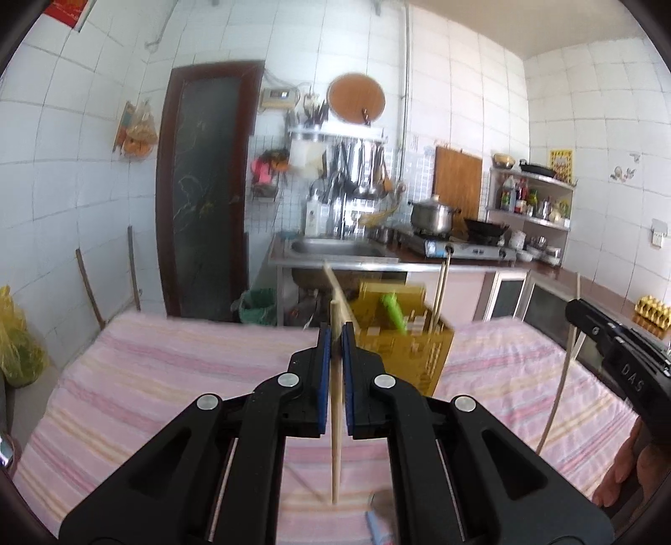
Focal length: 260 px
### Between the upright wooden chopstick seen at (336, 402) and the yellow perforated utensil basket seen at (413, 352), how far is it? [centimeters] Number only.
23.5

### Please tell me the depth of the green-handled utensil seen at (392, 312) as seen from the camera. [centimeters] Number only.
36.2

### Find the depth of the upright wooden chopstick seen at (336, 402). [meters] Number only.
0.115

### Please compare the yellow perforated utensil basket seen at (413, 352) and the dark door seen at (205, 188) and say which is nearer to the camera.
yellow perforated utensil basket

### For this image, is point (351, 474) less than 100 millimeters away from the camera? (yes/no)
No.

